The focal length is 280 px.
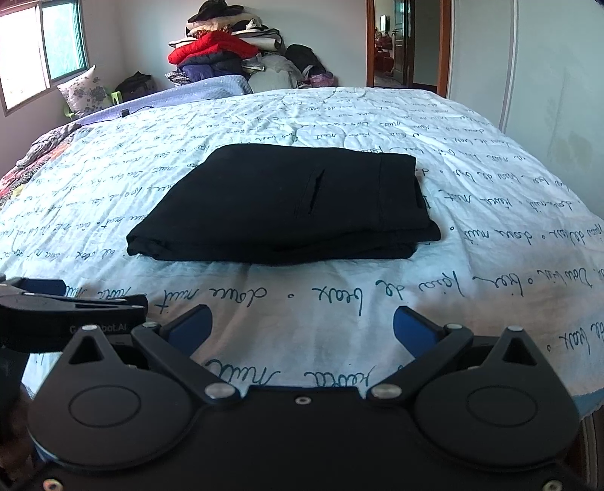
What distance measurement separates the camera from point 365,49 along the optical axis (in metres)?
2.12

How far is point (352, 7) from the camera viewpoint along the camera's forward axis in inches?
72.21

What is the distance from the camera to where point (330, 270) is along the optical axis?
0.713ft

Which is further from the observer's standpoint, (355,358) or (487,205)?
(487,205)

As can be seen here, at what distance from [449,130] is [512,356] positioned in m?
0.51

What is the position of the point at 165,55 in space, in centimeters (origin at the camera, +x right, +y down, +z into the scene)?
(-146.4, -199.9, 217.9)

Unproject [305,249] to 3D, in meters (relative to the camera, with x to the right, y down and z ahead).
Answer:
(0.000, 0.003, 0.222)

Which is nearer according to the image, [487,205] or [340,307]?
[340,307]

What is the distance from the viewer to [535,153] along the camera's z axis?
25.00 inches

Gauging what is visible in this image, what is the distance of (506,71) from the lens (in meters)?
0.70

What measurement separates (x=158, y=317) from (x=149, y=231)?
9.1cm

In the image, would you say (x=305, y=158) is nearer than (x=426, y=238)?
No

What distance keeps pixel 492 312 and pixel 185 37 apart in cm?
305.9

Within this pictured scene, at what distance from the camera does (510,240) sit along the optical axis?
0.22 meters

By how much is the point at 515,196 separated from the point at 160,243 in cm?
41.0

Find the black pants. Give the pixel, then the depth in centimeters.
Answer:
(287,208), 24.9 centimeters

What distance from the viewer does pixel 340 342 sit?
0.552 feet

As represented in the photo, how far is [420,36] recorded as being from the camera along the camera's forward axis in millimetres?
2949
